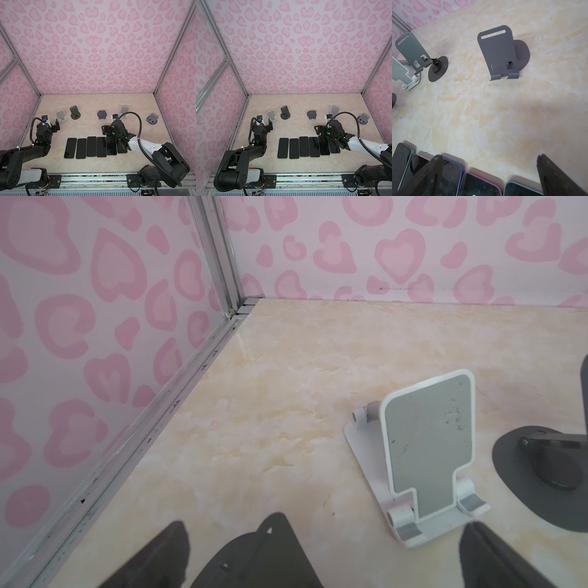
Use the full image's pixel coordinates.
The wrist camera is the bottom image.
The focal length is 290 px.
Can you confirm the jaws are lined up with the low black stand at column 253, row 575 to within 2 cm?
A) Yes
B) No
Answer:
B
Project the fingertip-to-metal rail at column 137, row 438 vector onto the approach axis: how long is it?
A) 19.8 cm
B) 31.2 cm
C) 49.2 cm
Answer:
A
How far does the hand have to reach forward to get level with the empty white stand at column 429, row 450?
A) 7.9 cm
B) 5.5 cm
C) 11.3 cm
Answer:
A
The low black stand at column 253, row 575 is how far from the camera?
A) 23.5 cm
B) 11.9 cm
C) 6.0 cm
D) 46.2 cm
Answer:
B
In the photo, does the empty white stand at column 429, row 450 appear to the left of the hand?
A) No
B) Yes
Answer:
A
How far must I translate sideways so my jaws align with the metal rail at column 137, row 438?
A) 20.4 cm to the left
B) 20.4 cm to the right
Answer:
A
